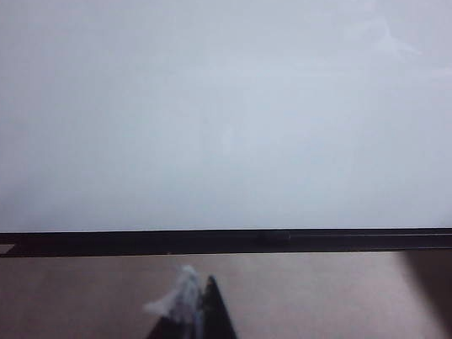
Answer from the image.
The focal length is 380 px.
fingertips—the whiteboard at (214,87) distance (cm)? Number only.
31.1

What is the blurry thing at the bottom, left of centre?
It looks like the tip of the gripper, dark with something whitish on it.

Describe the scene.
A large, plain white panel that looks like a whiteboard fills the upper part of the photo, with a dark strip along its lower edge. Below it is a plain beige-brown surface, with a blurry black and white gripper tip at the bottom.

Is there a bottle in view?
No, there is no bottle in view.

